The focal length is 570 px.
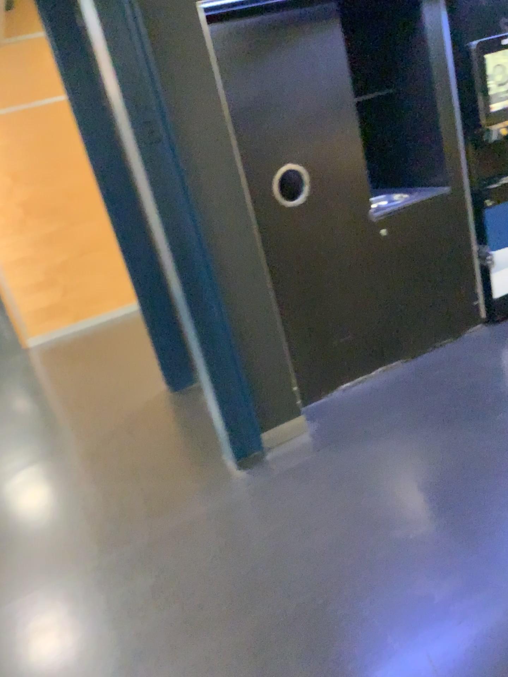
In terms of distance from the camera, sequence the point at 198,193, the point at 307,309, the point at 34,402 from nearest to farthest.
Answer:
the point at 198,193 → the point at 307,309 → the point at 34,402

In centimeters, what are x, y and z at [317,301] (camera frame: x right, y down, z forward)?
(33, -15, 286)

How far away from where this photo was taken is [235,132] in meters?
2.49

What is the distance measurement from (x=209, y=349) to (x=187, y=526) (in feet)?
2.39

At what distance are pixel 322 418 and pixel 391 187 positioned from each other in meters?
1.41

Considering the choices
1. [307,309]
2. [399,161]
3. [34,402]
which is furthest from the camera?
[34,402]

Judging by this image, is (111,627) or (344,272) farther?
(344,272)

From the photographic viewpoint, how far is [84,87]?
117 inches

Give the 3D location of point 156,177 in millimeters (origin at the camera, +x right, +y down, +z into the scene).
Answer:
(-372, -594, 2189)

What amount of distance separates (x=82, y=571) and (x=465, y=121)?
9.29 feet

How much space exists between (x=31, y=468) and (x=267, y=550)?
1.65 m

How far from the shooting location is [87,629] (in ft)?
6.21

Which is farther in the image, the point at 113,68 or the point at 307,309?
the point at 307,309

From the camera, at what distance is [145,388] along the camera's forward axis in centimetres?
374

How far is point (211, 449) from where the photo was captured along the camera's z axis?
2.80 m

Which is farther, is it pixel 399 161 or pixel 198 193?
pixel 399 161

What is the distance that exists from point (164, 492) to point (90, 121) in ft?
6.52

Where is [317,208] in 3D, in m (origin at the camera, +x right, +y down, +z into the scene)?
(0.31, -0.59, 2.75)

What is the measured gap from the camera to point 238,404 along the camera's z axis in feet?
8.32

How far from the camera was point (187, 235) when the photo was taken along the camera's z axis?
230 cm

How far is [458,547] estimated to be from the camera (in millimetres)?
1812

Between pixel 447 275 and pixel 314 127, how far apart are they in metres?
1.15

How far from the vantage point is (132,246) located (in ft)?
10.9
